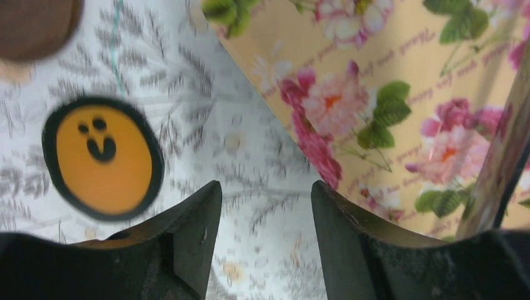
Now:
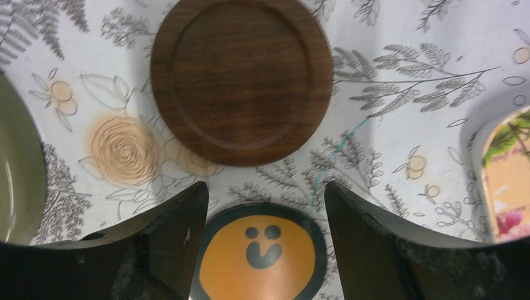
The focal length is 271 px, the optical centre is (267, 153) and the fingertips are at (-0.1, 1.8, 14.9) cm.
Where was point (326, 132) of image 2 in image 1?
[99, 3]
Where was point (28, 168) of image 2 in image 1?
out of view
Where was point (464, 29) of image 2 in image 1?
out of view
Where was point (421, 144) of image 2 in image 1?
out of view
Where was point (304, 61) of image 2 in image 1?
out of view
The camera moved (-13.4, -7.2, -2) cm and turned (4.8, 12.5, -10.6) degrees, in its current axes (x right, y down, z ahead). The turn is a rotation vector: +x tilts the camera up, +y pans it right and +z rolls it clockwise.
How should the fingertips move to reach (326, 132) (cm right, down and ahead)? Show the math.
Same point in image 1: (99, 3)
Lens distortion: small
Without the rotation = (99, 3) rotated by (-4.8, -12.5, 10.6) degrees = (50, -27)
Disparity in x = 50 - 326 = -276 px
Pixels from centre = 50 - 267 = -217 px
Depth = (focal length * move right - pixels from centre * move ahead) / disparity = (271 * (-13.4) - (-217) * (-2)) / (-276) = (-3631.4 - 434) / (-276) = -4065.4 / (-276) = 14.7 cm
Right of the camera = (x - centre x) * depth / focal length = (326 - 267) * 14.7 / 271 = 3.2 cm
Down from the camera = (y - centre y) * depth / focal length = (132 - 153) * 14.7 / 271 = -1.1 cm
From the fingertips = (right, down, depth) - fingertips = (3.2, -1.1, 14.7) - (-0.1, 1.8, 14.9) = (3.3, -2.9, -0.2) cm
If I closed now, would that point be between the fingertips? no
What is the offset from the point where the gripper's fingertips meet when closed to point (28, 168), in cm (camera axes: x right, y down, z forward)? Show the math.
Same point in image 1: out of view, so can't triangulate
Estimated depth ~ 14.0 cm
Right of the camera ~ -12.5 cm
Down from the camera ~ 0.8 cm
From the fingertips = (right, down, depth) - fingertips = (-12.5, 0.8, 14.0) - (-0.1, 1.8, 14.9) = (-12.4, -1.0, -0.9) cm
If I closed now, would that point be between the fingertips? no
